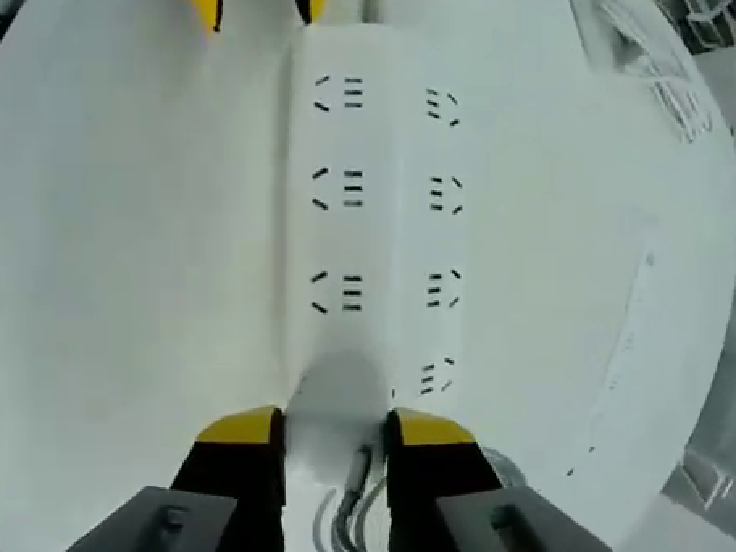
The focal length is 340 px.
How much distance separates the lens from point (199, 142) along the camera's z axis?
14.9cm

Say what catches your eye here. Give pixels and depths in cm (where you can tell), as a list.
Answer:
- big white desk (99, 234): 13.9 cm
- coiled white cord (365, 525)
- power strip (373, 204): 14.4 cm

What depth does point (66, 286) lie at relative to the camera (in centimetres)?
13.6

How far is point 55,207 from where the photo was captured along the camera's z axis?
5.05 inches

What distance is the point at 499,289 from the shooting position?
8.06 inches

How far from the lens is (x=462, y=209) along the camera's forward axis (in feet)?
0.535

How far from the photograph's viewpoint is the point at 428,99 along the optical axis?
0.145 metres

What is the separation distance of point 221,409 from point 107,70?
210 millimetres

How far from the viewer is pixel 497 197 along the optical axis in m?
0.197

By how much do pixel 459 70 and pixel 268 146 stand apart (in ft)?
0.420

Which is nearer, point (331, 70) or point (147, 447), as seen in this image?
point (331, 70)

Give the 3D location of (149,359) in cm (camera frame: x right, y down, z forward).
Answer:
(-11.8, 4.7, 15.4)

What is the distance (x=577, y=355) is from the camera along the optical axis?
0.236 metres

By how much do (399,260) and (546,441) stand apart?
0.226 m

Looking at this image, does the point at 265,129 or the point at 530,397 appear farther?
the point at 530,397

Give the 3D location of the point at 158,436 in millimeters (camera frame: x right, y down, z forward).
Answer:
(-122, 98, 159)

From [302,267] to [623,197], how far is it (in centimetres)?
28.0
